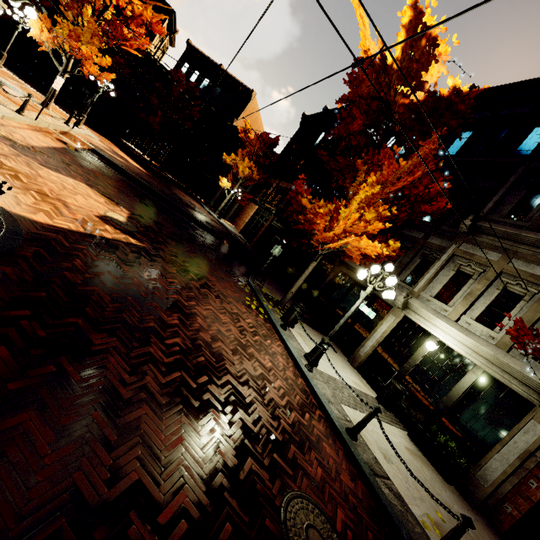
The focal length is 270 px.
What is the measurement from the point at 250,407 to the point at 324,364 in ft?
16.0

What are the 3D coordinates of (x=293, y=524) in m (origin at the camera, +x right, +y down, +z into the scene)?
(0.27, 2.93, 3.11)

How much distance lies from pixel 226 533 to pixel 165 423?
121cm

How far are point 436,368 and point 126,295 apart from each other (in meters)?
9.56

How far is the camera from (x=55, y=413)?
2.46 m

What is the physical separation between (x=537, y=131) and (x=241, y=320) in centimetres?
1395

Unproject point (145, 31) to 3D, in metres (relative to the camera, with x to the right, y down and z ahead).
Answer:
(-7.22, -13.83, 15.66)

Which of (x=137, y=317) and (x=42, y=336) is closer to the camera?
(x=42, y=336)

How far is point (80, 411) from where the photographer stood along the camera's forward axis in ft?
8.61

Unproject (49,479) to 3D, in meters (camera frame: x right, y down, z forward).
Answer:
(-1.67, 1.59, 2.05)

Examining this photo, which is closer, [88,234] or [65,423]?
[65,423]

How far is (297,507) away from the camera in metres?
3.36

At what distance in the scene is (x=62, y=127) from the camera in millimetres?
13438

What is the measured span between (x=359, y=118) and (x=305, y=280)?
31.6 feet

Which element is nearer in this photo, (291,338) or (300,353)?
(300,353)

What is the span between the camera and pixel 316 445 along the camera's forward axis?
15.8ft

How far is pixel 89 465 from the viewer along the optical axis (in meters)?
2.30

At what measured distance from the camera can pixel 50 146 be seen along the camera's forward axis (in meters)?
9.75

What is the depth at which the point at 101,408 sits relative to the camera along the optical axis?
2785 mm

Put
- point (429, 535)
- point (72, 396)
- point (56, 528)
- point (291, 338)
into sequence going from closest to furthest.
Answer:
point (56, 528), point (72, 396), point (429, 535), point (291, 338)

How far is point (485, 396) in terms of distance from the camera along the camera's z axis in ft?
25.4

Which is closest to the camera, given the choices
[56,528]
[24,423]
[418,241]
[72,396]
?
[56,528]

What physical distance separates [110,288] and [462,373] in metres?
9.96
